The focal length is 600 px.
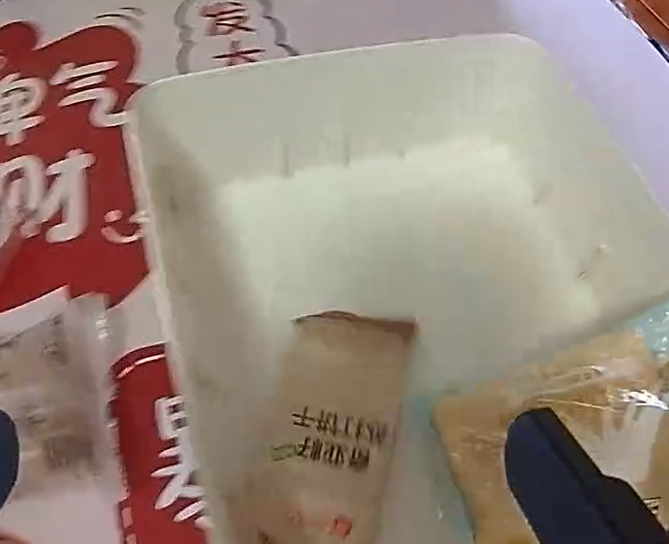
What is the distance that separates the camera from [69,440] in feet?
0.761

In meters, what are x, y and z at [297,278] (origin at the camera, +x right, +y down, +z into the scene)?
(-0.020, 0.004, 0.325)

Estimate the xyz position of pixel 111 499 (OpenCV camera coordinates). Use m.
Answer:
(-0.103, 0.110, 0.254)

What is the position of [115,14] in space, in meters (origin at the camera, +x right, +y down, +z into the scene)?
(-0.182, -0.221, 0.450)

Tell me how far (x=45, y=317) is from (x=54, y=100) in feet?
0.602

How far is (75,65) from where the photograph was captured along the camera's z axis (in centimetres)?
41.0

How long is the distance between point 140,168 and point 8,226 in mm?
135

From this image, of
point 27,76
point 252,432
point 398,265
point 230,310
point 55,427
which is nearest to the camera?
point 55,427

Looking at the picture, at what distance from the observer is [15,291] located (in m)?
0.306

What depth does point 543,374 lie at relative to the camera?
0.265 metres

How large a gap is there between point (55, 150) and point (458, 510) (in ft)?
1.080

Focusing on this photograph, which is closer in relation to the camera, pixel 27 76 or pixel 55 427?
pixel 55 427

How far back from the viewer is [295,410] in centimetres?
27.2

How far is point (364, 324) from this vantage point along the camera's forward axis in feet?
1.007

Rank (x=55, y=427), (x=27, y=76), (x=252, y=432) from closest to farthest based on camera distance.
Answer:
(x=55, y=427) < (x=252, y=432) < (x=27, y=76)

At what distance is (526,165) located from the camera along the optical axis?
37.2cm

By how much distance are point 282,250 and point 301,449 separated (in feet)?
0.386

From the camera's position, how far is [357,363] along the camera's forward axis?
29.1 centimetres

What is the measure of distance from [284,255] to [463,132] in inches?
5.79

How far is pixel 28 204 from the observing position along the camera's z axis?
1.108 ft

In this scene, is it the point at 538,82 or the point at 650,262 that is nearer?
the point at 650,262

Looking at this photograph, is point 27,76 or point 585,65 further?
point 585,65

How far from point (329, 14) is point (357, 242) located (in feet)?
0.774
